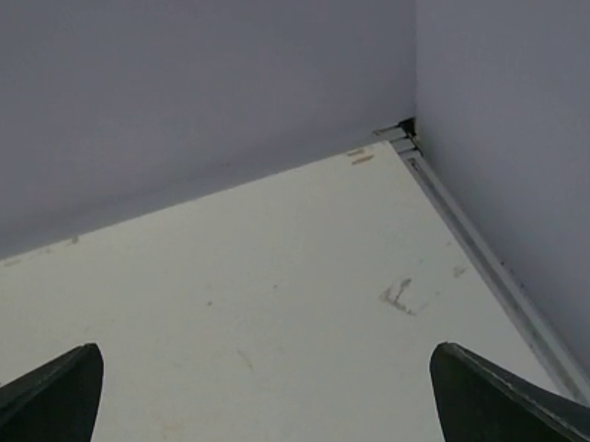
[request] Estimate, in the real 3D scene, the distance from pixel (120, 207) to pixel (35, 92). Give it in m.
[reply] About 0.191 m apart.
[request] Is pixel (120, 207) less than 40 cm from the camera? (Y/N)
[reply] N
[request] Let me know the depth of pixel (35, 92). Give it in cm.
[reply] The camera is 67.5 cm from pixel (35, 92).
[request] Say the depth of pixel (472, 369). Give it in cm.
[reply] The depth is 12.0 cm.
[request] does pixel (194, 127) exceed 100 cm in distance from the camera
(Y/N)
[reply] N
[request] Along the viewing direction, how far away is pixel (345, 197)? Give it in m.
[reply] About 0.736 m.
